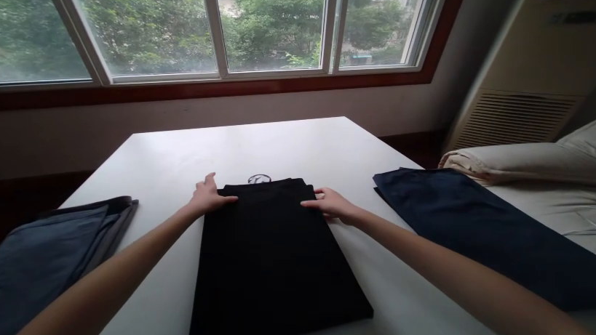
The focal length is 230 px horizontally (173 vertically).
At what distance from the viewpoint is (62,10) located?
80.7 cm

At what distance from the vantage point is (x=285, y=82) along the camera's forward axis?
5.234 ft

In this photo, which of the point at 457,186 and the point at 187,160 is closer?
the point at 457,186

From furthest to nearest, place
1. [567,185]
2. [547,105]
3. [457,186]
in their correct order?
[547,105] → [567,185] → [457,186]

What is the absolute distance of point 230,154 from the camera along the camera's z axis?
0.71m

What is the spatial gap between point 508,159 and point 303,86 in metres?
1.36

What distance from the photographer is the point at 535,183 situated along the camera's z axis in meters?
1.17

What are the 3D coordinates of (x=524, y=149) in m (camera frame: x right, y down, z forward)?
(1.186, -0.140, 1.299)

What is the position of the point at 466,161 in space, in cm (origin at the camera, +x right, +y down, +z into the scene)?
(84.5, -5.4, 124.0)

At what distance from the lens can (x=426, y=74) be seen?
1770 millimetres

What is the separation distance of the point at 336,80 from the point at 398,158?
1.32 metres

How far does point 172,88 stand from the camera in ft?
4.33

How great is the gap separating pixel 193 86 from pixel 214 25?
522mm

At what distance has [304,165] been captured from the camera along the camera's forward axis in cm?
65.7

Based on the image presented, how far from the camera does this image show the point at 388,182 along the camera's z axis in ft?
1.92

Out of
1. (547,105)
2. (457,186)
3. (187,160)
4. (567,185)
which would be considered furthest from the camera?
(547,105)

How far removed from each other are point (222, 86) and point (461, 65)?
188.2 cm

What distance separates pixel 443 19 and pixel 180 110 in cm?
201.9

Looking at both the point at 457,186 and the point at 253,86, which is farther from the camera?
the point at 253,86

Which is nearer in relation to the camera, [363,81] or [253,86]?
[253,86]

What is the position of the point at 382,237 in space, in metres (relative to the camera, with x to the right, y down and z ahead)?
(0.118, 0.127, 0.373)

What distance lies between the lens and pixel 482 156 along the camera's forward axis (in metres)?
1.24

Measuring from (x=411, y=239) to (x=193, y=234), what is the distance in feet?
1.16
